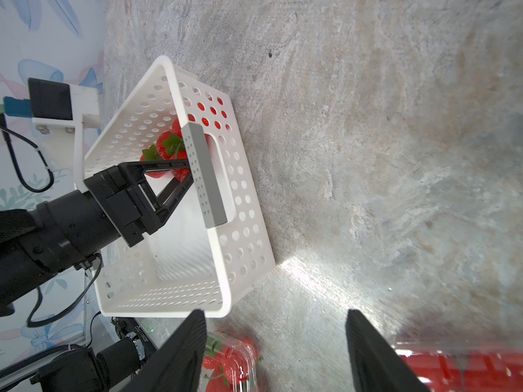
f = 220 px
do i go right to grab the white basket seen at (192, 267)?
No
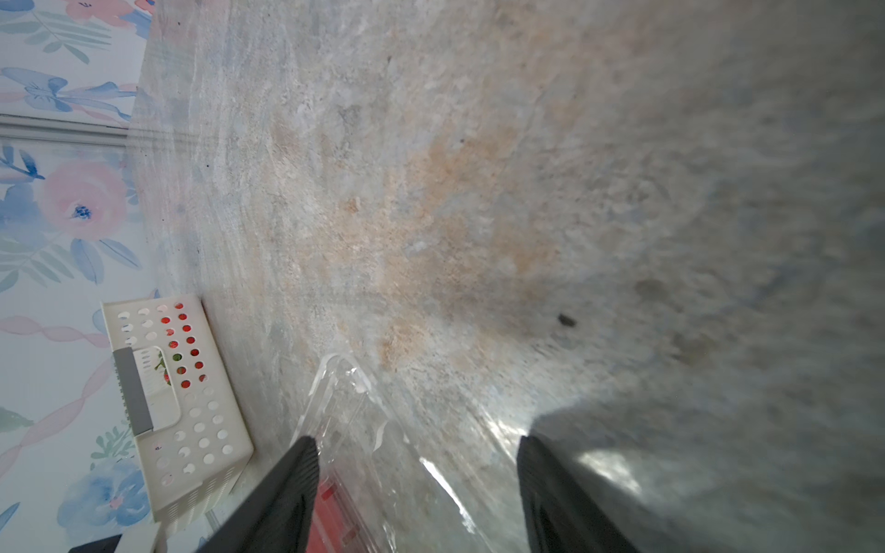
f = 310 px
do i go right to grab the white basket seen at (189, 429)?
No
